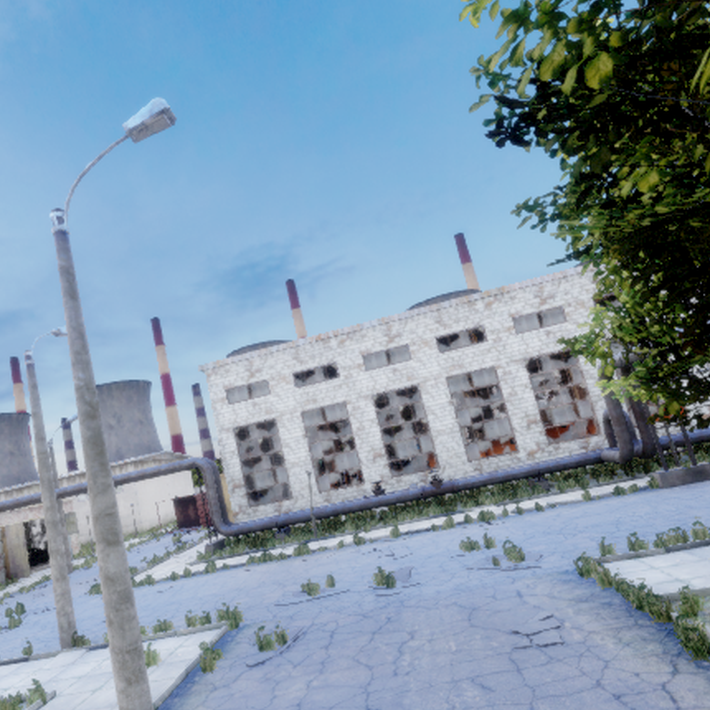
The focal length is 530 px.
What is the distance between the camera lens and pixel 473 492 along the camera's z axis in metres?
29.2

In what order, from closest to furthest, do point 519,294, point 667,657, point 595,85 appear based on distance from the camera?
point 595,85
point 667,657
point 519,294

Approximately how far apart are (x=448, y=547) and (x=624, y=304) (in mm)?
12180

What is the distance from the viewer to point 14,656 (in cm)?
1416

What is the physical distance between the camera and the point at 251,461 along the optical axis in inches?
1502

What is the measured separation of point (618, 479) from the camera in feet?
80.7

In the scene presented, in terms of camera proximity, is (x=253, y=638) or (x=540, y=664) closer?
(x=540, y=664)

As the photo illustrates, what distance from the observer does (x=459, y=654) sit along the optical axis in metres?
9.11

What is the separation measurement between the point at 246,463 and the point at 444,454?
14030mm

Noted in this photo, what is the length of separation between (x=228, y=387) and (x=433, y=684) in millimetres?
27032

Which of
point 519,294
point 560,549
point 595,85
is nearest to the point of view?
point 595,85

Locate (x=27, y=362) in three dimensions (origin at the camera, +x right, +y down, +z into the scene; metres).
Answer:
(-10.26, 0.25, 15.32)

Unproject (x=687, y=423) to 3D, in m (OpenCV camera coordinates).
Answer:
(5.50, 1.20, 9.64)

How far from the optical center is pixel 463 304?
3312cm

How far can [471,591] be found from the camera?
12555 mm

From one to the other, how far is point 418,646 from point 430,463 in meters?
24.9

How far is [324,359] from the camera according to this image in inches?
1304

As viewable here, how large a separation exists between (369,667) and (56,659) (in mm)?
9408

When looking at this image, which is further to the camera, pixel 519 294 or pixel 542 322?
pixel 542 322

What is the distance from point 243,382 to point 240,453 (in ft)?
14.9

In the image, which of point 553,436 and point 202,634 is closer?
point 202,634

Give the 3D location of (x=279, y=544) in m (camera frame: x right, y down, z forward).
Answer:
(-3.82, 9.43, 25.42)

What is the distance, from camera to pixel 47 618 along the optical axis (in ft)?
61.8
